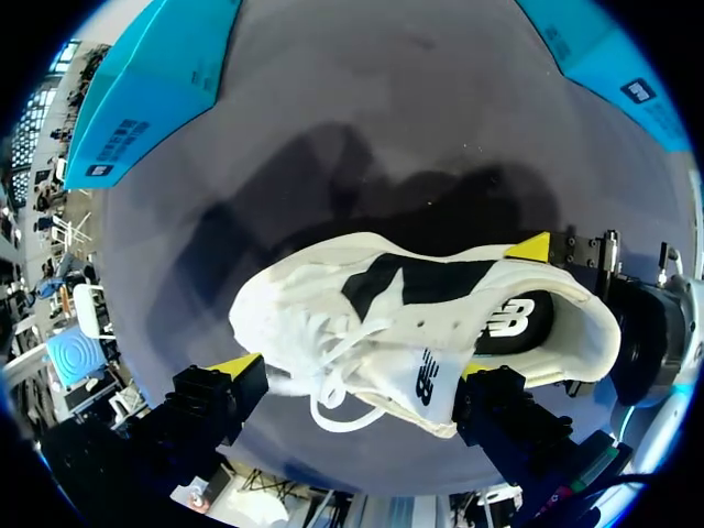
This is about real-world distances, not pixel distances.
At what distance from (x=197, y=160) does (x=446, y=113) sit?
0.877 feet

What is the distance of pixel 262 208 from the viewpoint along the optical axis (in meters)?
0.20

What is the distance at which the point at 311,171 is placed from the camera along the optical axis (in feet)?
0.61

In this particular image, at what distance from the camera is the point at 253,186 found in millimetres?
201

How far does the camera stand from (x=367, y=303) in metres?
0.13

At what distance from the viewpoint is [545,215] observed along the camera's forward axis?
0.15 m

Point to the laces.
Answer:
(329, 387)

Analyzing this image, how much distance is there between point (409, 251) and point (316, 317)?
95mm

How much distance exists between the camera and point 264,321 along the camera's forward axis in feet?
0.53

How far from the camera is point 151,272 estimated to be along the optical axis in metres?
0.27

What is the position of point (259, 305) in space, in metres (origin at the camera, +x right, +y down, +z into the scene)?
(-0.068, 0.027, 0.164)

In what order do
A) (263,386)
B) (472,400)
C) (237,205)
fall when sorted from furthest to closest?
(237,205)
(263,386)
(472,400)

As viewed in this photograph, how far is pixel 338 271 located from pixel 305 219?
72mm

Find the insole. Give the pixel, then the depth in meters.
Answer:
[510, 321], 0.143 meters

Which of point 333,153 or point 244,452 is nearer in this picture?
point 333,153

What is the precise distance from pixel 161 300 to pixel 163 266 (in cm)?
6.2

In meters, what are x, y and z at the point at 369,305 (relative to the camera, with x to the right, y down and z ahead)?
(0.011, 0.020, 0.128)

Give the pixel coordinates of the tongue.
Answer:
[425, 380]

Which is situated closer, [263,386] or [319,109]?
[263,386]

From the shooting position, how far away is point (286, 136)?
184 mm
